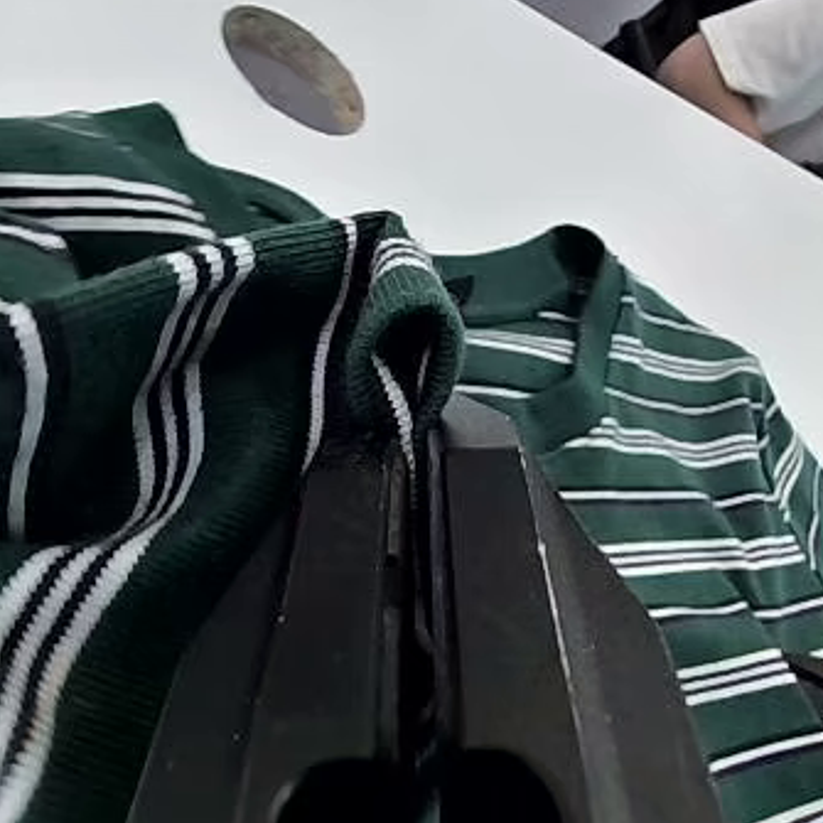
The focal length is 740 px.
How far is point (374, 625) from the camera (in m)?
0.06
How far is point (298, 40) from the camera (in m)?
0.28
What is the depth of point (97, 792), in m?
0.07
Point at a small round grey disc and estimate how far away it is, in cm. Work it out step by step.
Location: (291, 70)
Edges: (229, 8), (354, 133)
Size in the image = sqrt((354 - 229)^2 + (133 - 8)^2) = 177 px
Physical size ≈ 6.1 cm
Depth = focal length * physical size / size in the image = 740 * 6.1 / 177 = 25.5 cm
